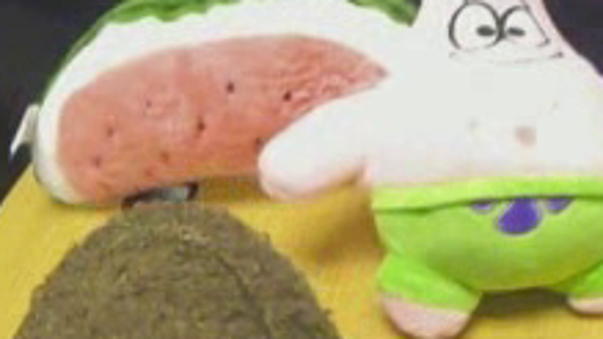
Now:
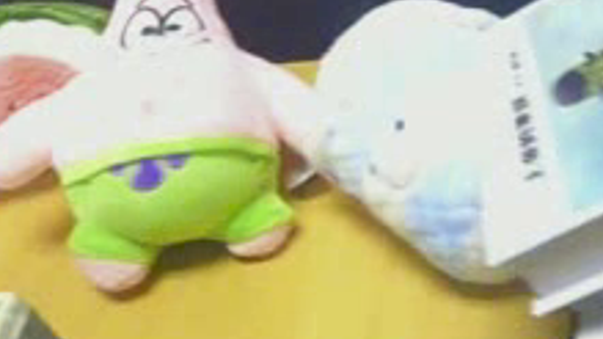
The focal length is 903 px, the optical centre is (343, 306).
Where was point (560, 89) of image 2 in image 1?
out of view
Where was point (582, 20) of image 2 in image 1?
out of view
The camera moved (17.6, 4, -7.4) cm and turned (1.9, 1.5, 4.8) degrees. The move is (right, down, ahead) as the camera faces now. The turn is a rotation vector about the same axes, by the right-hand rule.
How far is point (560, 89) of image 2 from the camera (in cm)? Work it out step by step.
In image 1: out of view, so can't triangulate
Depth by eye ≈ 35.0 cm
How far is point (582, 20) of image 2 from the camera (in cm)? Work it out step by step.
In image 1: out of view, so can't triangulate
Depth by eye ≈ 37.2 cm
